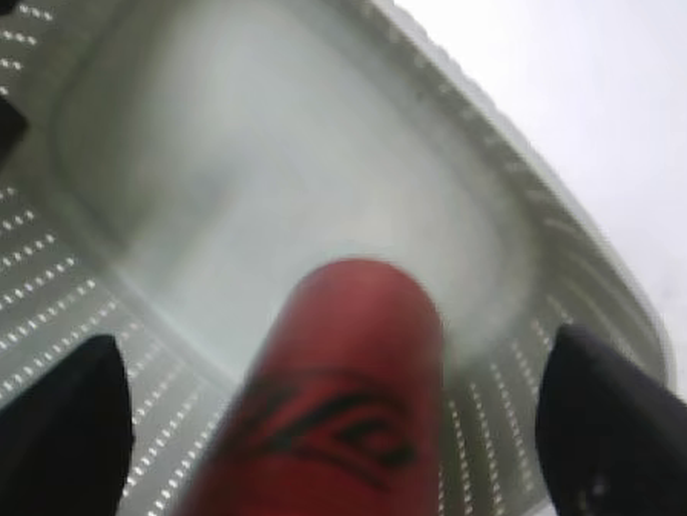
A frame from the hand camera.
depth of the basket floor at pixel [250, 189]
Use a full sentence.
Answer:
The basket floor at pixel [250, 189] lies at roughly 0.320 m from the camera.
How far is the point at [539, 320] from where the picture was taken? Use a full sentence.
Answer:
The point at [539, 320] lies at roughly 0.313 m from the camera.
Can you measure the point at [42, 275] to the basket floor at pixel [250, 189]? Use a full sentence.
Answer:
distance from the point at [42, 275] to the basket floor at pixel [250, 189] is roughly 0.089 m
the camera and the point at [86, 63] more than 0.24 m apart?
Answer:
yep
